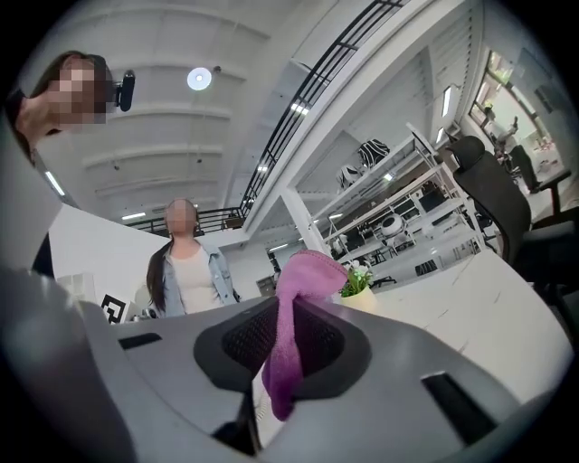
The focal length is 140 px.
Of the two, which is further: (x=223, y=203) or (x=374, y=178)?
(x=223, y=203)

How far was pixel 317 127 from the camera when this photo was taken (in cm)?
170.0

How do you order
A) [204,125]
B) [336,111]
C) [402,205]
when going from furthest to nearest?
[402,205], [204,125], [336,111]

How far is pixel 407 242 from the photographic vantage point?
12.059ft

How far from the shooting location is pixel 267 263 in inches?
220.80

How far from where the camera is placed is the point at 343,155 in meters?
2.747

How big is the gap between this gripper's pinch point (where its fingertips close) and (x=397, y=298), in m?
0.480

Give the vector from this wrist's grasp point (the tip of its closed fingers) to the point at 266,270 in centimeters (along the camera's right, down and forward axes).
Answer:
(-89.4, 166.0, 535.0)

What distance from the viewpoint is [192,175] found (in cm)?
520.2

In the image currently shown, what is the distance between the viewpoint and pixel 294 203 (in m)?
2.462

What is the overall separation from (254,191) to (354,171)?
9.723 feet

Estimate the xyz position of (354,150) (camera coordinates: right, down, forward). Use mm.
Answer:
(1506, -1805, 2692)

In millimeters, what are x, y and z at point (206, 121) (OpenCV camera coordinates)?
(-2855, -3782, 3615)

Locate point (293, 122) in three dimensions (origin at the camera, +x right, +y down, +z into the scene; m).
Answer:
(0.106, -2.133, 2.314)

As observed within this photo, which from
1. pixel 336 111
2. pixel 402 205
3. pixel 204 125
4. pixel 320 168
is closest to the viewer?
pixel 336 111

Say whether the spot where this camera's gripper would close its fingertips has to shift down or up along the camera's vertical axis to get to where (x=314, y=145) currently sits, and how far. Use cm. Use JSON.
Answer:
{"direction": "up", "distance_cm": 132.1}

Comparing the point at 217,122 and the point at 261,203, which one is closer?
the point at 261,203

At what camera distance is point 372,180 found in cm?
175.6

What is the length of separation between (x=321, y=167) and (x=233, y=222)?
3.465m

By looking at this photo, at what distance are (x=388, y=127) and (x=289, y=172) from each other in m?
2.365

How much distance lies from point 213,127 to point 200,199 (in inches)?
161.43

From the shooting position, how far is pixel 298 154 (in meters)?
2.107

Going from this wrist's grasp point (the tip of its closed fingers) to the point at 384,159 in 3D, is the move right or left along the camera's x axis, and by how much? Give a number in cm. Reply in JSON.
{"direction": "right", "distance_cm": 111.5}

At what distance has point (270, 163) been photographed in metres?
3.144

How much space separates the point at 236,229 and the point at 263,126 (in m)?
4.207

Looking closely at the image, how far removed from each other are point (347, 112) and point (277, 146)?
195.5 cm
